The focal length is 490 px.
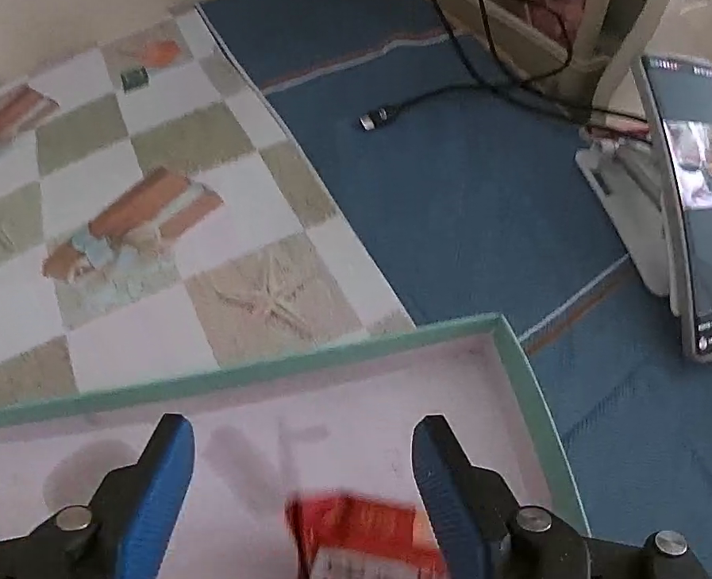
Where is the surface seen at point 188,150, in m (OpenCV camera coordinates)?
(-0.099, -0.084, 0.273)

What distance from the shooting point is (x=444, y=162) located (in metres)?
0.28

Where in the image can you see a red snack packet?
[369,562]

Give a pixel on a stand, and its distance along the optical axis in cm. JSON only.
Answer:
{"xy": [630, 215], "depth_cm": 26.1}

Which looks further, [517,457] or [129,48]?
[129,48]

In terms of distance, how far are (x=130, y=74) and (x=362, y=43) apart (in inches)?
7.06

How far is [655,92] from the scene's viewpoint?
0.673ft

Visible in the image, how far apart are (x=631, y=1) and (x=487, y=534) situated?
2.231 feet

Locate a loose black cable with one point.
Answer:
[386, 117]

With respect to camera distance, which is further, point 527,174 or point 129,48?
point 129,48

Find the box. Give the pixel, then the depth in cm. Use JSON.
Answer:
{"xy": [213, 382], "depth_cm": 17.7}

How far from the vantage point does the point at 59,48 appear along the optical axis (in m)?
0.34

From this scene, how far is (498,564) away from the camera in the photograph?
2.67 inches

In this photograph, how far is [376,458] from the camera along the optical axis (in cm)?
18.8

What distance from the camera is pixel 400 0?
0.39 metres

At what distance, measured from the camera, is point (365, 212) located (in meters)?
0.26

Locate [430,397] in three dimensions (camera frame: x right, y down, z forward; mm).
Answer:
(32, 45, 201)

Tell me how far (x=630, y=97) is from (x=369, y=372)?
25.4 centimetres

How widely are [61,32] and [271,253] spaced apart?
31.0cm

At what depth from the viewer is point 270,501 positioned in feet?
0.58

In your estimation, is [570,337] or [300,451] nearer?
[300,451]
